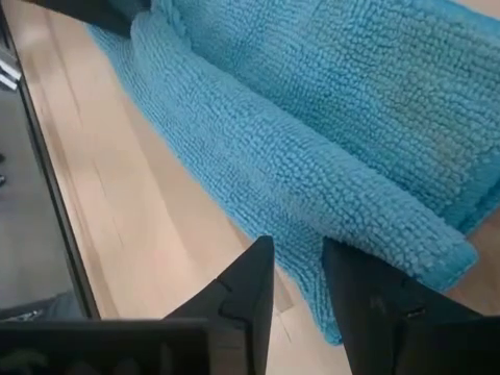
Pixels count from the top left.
In the left-right direction, how far is the blue towel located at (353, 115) from the fingers? Reply in plain English.
Answer: Looks like 0.018m to the right.
